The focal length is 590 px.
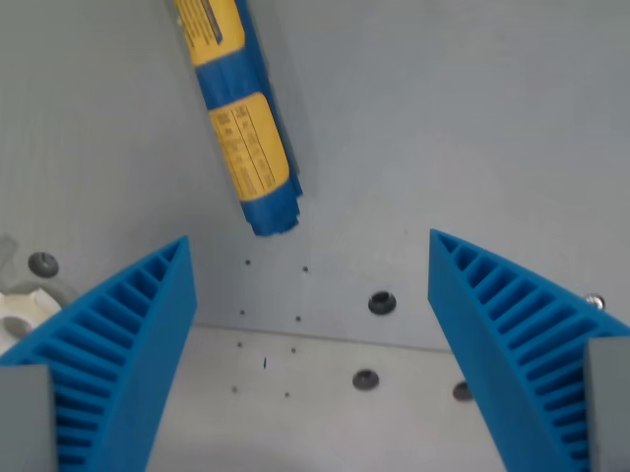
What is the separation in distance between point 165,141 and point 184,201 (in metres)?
0.037

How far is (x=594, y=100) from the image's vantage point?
0.328 meters

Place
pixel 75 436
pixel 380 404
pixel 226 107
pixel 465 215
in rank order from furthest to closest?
pixel 380 404, pixel 465 215, pixel 226 107, pixel 75 436

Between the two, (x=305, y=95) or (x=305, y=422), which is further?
(x=305, y=422)

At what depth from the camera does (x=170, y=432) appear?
420 mm

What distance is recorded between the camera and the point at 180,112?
12.85 inches

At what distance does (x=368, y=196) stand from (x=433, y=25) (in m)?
0.099

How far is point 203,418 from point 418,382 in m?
0.151

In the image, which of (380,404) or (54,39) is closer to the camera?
(54,39)

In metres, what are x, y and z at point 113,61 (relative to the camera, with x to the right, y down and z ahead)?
(-0.107, -0.095, 0.315)

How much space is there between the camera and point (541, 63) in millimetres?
319

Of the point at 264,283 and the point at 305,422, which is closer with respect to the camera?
the point at 264,283

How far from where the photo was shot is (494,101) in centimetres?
32.7

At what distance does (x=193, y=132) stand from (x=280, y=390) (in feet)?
0.605

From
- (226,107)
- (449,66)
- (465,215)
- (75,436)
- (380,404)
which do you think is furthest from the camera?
(380,404)

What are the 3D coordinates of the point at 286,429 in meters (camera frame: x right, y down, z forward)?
(-0.021, 0.132, 0.420)

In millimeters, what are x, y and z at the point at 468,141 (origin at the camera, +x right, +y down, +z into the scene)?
(85, -57, 336)

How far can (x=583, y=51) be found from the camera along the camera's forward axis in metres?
0.316

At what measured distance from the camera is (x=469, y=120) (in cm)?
33.1

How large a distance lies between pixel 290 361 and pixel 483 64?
219mm

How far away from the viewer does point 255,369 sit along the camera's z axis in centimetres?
39.9

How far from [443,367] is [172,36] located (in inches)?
10.45

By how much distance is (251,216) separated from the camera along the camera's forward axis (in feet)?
1.041
